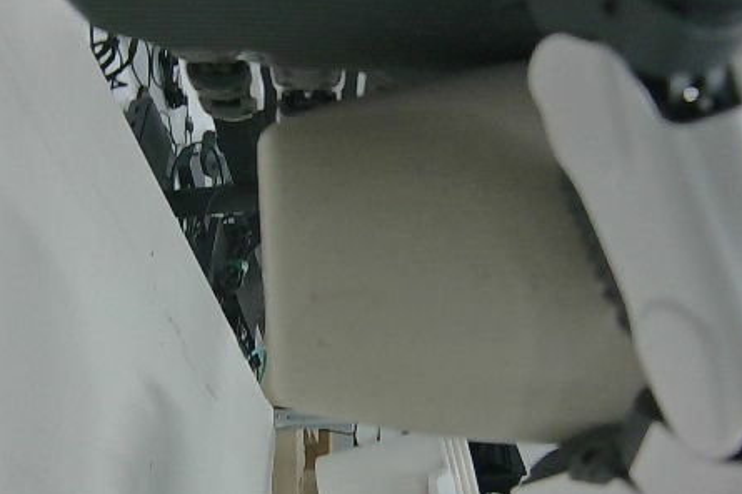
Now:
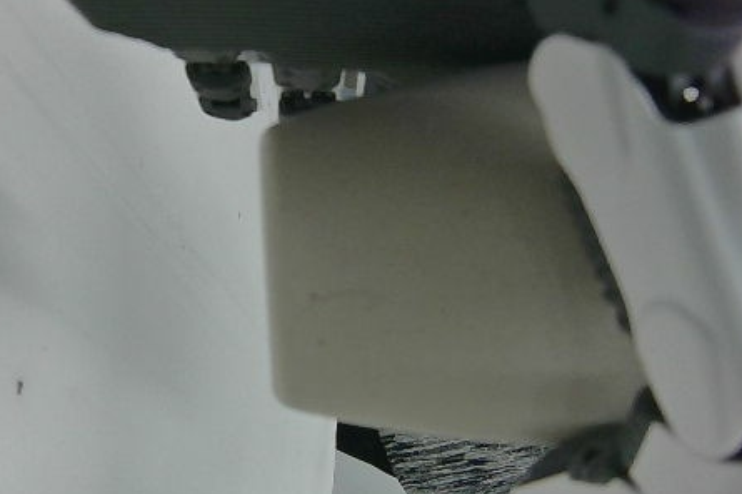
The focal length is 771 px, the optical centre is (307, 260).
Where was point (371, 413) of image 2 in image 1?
moved
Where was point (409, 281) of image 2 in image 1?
moved
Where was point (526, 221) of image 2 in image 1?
moved
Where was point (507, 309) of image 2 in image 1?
moved
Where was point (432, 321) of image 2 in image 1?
moved
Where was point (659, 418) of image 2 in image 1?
on the gripper
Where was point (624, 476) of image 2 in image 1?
on the gripper
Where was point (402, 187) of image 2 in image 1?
moved
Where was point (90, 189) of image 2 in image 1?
out of view
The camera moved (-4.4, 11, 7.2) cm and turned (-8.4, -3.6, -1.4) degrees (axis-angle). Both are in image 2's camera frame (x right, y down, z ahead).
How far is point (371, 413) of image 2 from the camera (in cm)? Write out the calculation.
Match in image 1: it moved, so can't triangulate
Depth by eye ≈ 12.4 cm
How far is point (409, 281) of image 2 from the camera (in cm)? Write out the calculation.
Match in image 1: it moved, so can't triangulate
Depth by eye ≈ 11.5 cm
